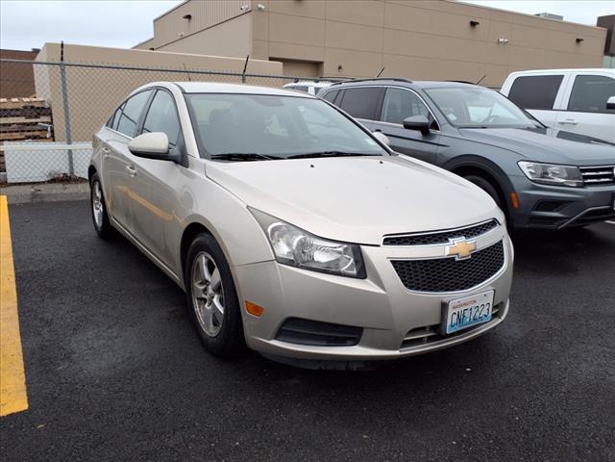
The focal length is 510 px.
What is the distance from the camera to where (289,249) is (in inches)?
97.3

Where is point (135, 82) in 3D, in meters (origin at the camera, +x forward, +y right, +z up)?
(10.91, -3.68, 3.17)

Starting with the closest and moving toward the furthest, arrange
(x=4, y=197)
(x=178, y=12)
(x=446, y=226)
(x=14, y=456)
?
(x=14, y=456), (x=446, y=226), (x=4, y=197), (x=178, y=12)

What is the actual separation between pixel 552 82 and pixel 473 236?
622 centimetres

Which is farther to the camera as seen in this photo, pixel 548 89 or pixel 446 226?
pixel 548 89

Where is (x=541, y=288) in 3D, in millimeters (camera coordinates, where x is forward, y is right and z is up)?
(4336, 1984, -485)

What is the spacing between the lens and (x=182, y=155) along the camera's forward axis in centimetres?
331

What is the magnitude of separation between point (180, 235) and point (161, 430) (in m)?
1.22

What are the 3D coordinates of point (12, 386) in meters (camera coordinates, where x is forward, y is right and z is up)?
(2.73, -1.58, -0.83)

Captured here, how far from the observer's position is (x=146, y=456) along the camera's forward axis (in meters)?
2.22

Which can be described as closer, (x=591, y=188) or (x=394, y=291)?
(x=394, y=291)

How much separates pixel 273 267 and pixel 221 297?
60 centimetres

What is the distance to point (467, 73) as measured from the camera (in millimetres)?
29750

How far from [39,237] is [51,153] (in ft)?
10.8

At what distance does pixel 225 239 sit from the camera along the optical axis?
2699 mm

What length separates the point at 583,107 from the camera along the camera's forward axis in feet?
24.5

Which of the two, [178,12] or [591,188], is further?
[178,12]

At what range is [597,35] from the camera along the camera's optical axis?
3528 cm

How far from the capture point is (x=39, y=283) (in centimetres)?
417

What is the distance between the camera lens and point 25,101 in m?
9.10

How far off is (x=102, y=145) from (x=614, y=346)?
4577 mm

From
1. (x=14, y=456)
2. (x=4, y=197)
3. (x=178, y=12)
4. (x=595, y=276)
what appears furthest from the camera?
(x=178, y=12)

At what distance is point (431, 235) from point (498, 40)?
105ft
